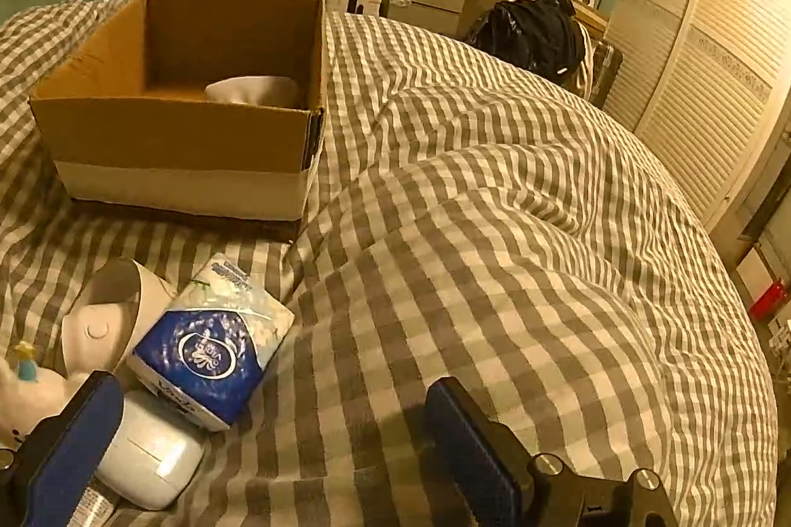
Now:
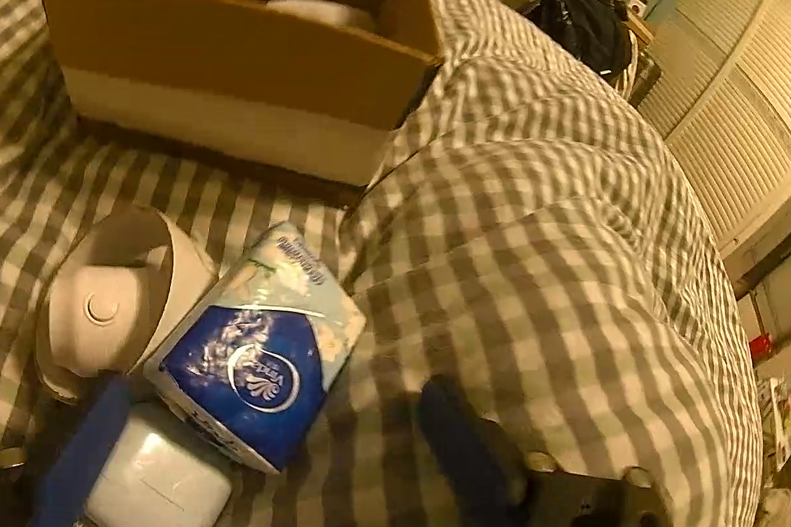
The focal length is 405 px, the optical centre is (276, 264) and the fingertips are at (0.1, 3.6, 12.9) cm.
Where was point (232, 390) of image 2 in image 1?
[184, 365]
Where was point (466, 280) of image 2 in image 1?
[366, 273]
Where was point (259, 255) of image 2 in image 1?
[198, 276]
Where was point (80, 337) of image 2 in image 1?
[83, 352]
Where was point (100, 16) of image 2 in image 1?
[77, 122]
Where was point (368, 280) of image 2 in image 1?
[301, 289]
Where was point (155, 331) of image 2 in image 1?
[131, 336]
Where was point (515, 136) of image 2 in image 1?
[437, 152]
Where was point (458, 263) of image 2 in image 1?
[361, 261]
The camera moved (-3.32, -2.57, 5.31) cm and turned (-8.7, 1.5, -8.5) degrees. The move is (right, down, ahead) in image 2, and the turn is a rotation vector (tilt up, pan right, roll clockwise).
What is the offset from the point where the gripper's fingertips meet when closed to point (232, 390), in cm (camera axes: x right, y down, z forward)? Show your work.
Same point in image 1: (184, 365)
Lens distortion: small
With the camera's turn undone = (184, 365) rotated by (8.7, -1.5, 8.5) degrees = (166, 287)
Shift in y = 287 - 390 = -103 px
Pixels from centre = 287 - 264 = 23 px
Depth = (focal length × move down - pixels from centre × move ahead) / shift = (405 × (-2.57) - 23 × 5.31) / (-103) = (-1040.85 - 122.13) / (-103) = -1162.98 / (-103) = 11.3 cm
Right of the camera ≈ -1.3 cm
Down from the camera ≈ 3.7 cm
From the fingertips = (right, down, depth) - fingertips = (-1.3, 3.7, 11.3) - (0.1, 3.6, 12.9) = (-1.4, 0.1, -1.6) cm
Between the fingers? yes
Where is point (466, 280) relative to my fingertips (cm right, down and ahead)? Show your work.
Same point in image 1: (366, 273)
Lens distortion: too large to triangulate
Depth ≈ 14.4 cm
Right of the camera ≈ 7.4 cm
Down from the camera ≈ 0.6 cm
From the fingertips = (right, down, depth) - fingertips = (7.4, 0.6, 14.4) - (0.1, 3.6, 12.9) = (7.3, -3.0, 1.5) cm
Between the fingers? no
